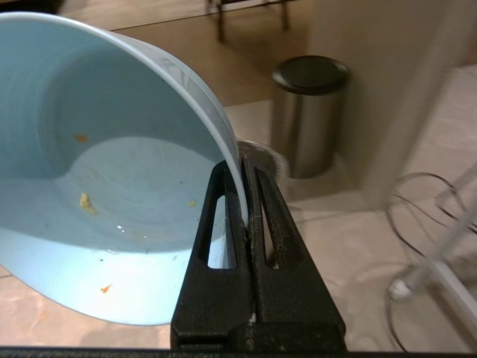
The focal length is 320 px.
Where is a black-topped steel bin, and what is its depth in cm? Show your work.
Location: (310, 76)
Opposite edges: (307, 177), (311, 56)
Size in pixels = √((311 - 307)² + (177 - 56)²) = 121 px
Physical size ≈ 35.8 cm
Distance = focal length · physical size / size in pixels = 320 · 35.8 / 121 = 94.7 cm
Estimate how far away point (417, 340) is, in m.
0.685
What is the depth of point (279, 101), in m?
0.884
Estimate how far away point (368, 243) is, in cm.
84.9
